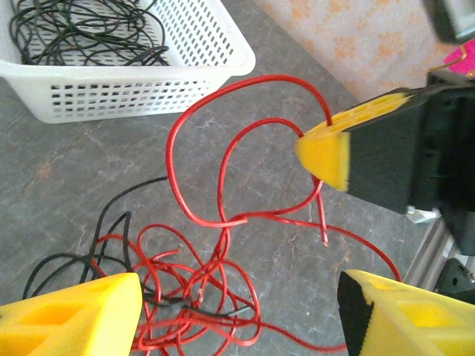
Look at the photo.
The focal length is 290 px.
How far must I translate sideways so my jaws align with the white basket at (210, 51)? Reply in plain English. I need to move sideways to line up with the white basket at (210, 51), and the move is 3.8 centimetres to the left.
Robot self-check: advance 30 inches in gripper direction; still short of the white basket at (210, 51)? No
